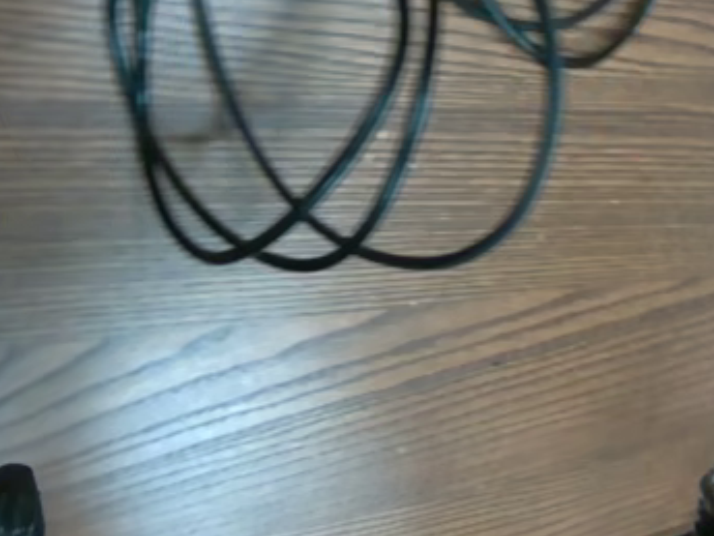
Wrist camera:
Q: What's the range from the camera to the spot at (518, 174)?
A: 29.9 cm
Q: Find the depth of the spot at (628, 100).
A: 30.4 cm
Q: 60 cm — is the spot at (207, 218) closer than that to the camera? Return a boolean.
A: true
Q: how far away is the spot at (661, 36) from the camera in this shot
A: 29.6 cm
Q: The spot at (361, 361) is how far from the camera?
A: 31.1 cm
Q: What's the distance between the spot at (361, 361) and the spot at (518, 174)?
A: 11.1 cm
